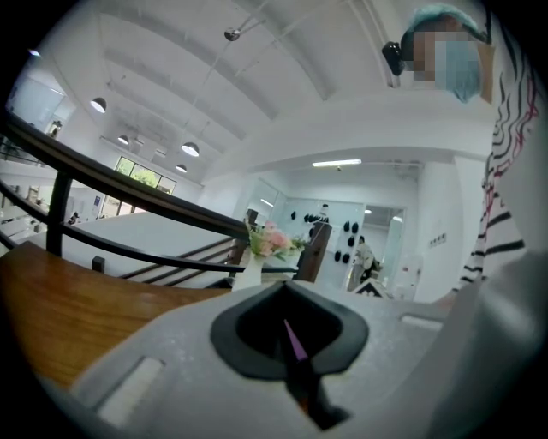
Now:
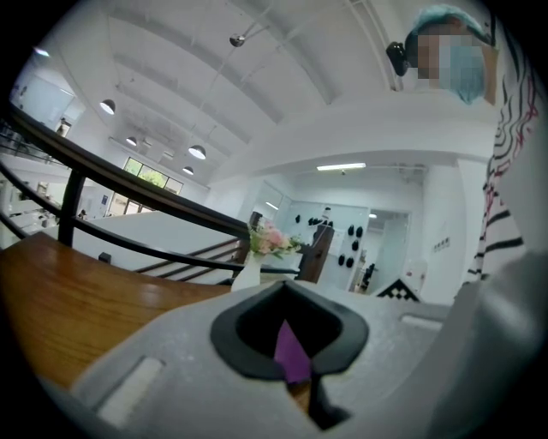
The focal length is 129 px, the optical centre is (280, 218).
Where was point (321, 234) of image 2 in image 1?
[319, 231]
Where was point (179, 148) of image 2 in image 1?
[172, 146]
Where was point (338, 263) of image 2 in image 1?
[334, 259]
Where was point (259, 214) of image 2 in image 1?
[255, 212]
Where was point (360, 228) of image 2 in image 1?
[355, 224]
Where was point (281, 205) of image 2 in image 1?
[276, 202]
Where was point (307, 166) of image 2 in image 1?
[303, 163]
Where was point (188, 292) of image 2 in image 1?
[186, 299]
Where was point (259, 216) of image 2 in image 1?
[256, 214]
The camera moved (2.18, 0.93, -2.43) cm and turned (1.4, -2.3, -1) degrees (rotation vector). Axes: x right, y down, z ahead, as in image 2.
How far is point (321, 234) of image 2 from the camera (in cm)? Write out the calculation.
Same point in image 1: (319, 231)
Lens distortion: small
With the camera's turn undone = (319, 231) rotated by (-1.4, 2.3, 1) degrees = (325, 235)
Parallax in x = 325 - 321 = 4 px, too small to triangulate
Depth: about 134.1 cm
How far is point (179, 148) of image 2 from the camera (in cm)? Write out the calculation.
Same point in image 1: (172, 146)
Lens distortion: too large to triangulate
Depth: about 437.9 cm
